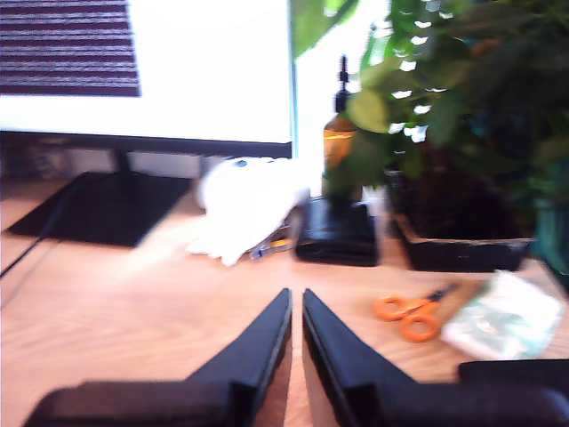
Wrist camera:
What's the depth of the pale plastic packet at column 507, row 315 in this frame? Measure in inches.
~13 inches.
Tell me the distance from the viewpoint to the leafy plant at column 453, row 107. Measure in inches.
~13 inches.
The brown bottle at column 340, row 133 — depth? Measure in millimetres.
~498 millimetres.
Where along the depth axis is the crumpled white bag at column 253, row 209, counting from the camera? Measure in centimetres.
~47 centimetres.
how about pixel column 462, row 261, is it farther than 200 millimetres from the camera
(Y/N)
Y.
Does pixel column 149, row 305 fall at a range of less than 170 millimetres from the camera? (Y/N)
N.
